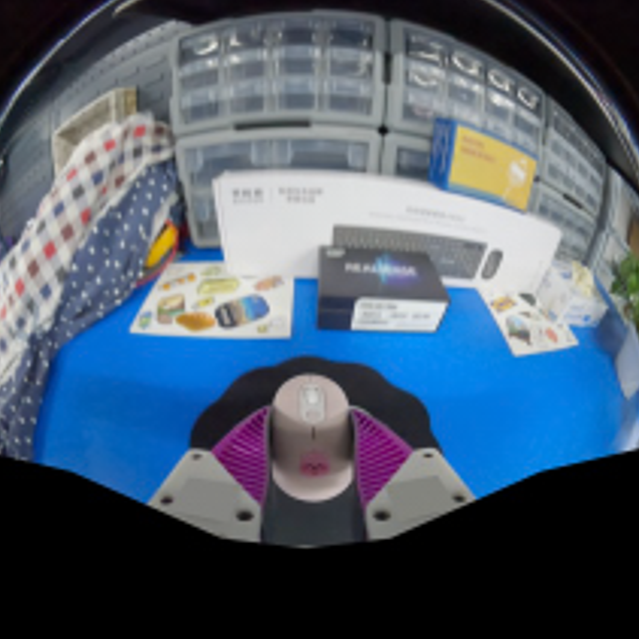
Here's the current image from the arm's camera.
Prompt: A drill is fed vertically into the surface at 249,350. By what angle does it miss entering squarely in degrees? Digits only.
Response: 0

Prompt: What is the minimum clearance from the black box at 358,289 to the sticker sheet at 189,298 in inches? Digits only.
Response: 1.3

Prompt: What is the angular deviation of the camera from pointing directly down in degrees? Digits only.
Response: 45

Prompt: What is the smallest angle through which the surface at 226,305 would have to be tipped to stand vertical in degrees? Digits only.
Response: 88

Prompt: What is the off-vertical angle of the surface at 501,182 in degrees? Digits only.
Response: 1

